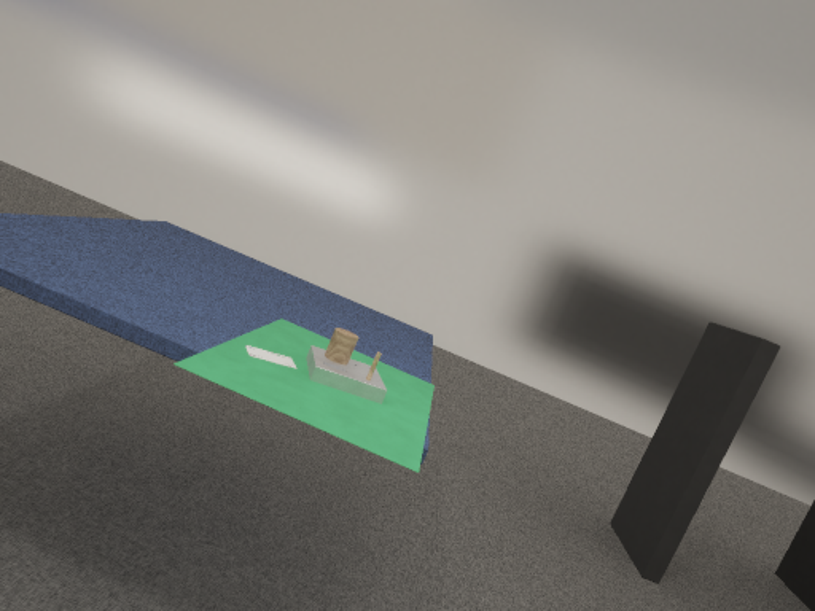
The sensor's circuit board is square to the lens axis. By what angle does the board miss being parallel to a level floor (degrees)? 83°
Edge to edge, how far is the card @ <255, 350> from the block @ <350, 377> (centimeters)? 2.2 cm
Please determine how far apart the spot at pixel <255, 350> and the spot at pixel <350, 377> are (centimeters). 17.3 cm
